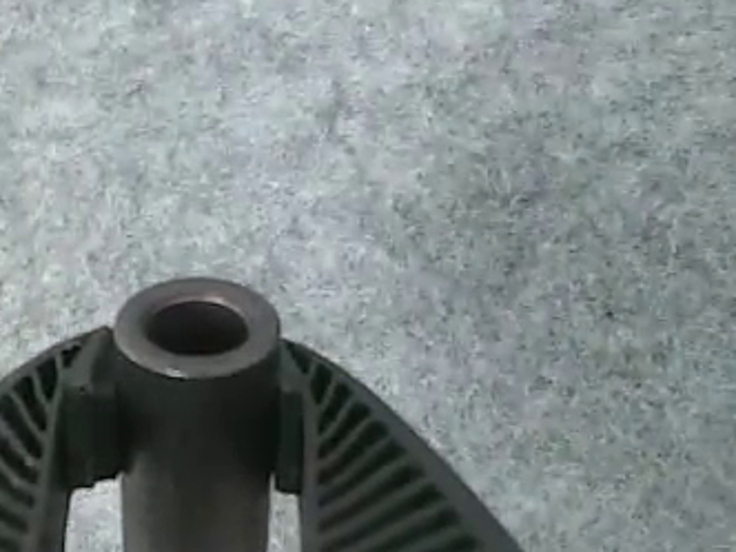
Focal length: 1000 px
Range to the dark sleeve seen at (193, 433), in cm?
I'd estimate 12 centimetres.
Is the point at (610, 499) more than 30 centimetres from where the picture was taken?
no
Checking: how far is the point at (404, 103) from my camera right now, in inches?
About 10 inches.
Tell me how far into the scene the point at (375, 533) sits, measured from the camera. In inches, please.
4 inches or so.
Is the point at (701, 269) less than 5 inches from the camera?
no
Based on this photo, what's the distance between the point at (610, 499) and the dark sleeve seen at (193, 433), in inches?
Somewhere around 5 inches.
